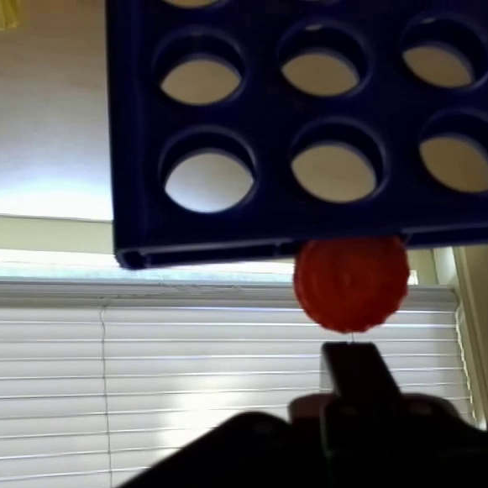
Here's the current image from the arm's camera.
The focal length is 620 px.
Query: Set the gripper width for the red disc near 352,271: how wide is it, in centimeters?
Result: 2.9 centimeters wide.
